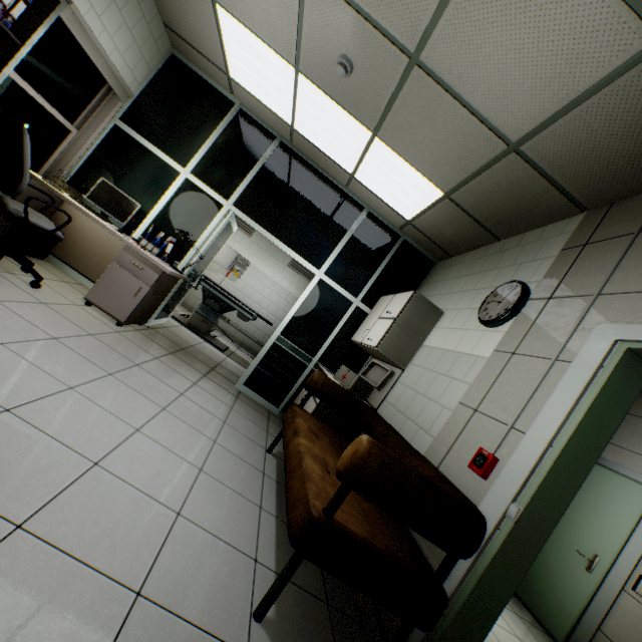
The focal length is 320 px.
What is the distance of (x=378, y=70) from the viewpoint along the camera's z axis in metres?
2.65

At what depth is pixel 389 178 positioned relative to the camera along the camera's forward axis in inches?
152

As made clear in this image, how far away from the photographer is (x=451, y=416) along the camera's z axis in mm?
2420

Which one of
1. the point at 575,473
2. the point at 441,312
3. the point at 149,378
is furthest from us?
the point at 441,312

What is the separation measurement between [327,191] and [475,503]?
4206 millimetres

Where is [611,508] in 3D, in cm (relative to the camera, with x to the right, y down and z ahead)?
(357, 230, 395)

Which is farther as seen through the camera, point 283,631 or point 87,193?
point 87,193

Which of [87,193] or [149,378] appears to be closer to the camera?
[149,378]

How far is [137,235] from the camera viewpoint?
14.3ft

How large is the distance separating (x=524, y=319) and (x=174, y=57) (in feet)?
17.8

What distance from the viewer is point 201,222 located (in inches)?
177

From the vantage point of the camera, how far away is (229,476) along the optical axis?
2.36 m

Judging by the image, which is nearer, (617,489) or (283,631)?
(283,631)

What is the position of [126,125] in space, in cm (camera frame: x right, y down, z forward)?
(-261, -262, 431)

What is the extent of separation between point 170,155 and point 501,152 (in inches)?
161

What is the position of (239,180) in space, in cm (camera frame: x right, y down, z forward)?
(-116, -200, 455)

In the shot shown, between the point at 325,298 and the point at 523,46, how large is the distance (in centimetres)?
332

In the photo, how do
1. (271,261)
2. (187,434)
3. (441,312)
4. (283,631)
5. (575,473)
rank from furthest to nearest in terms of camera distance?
(271,261)
(441,312)
(187,434)
(575,473)
(283,631)

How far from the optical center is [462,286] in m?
3.67

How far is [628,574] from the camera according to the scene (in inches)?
137

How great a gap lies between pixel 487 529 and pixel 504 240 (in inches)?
116

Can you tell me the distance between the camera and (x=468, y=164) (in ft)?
9.53

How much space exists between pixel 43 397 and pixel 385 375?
117 inches
